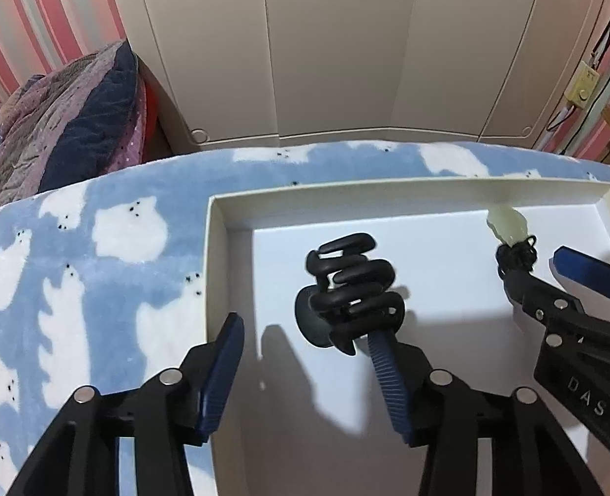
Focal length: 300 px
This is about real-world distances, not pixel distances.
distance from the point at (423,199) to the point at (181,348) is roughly 6.2 inches
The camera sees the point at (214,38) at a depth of 26.1 inches.
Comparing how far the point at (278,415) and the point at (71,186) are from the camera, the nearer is the point at (278,415).
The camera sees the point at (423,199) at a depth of 6.4 inches.
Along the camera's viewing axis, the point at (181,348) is 5.7 inches out.
